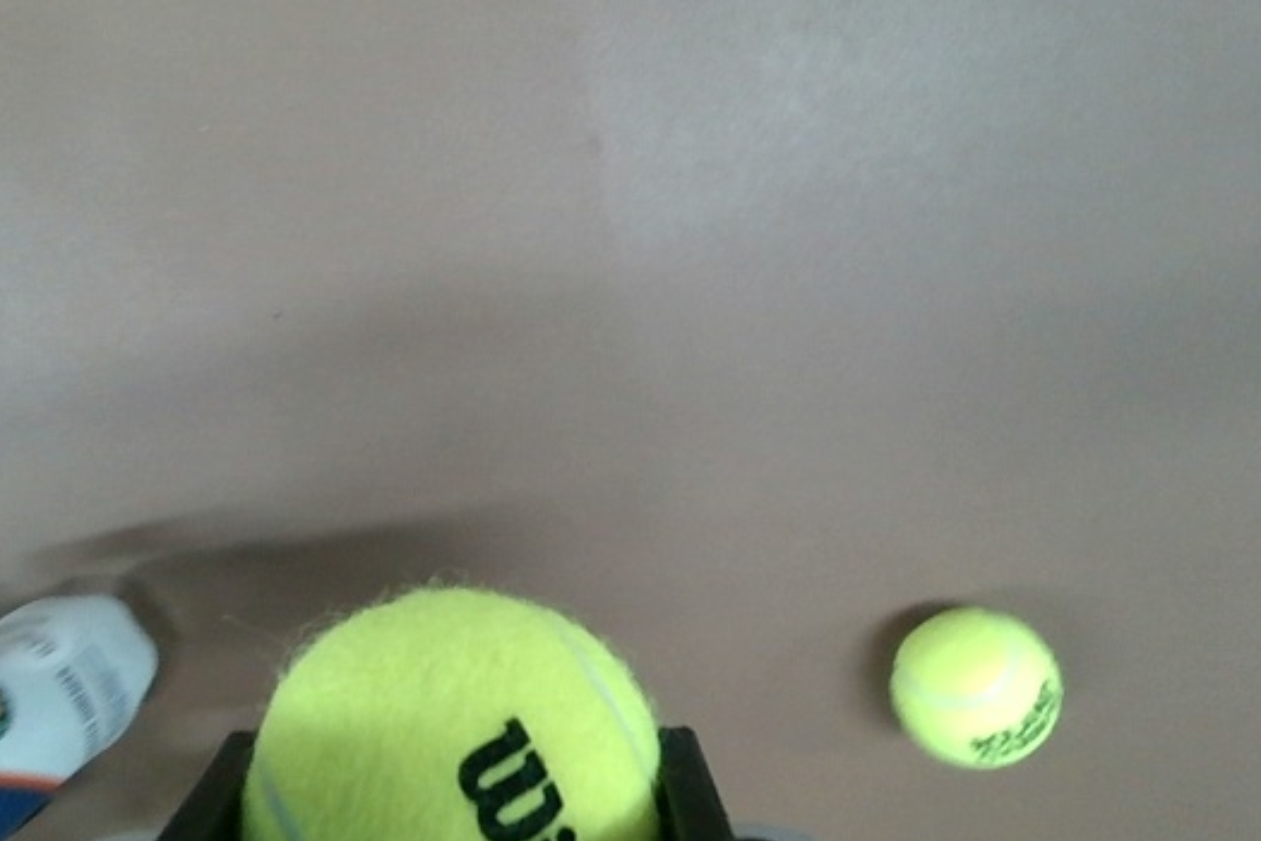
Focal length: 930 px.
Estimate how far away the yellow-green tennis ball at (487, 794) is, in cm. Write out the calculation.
Actual span ≈ 5.8 cm
Opposite edges: (246, 794), (652, 794)
Span in pixels = 652 - 246 = 406 px
Distance = focal length × actual span / span in pixels = 930 × 5.8 / 406 = 13.3 cm
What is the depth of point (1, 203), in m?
0.425
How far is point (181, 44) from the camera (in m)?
0.406
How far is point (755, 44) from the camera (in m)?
0.394
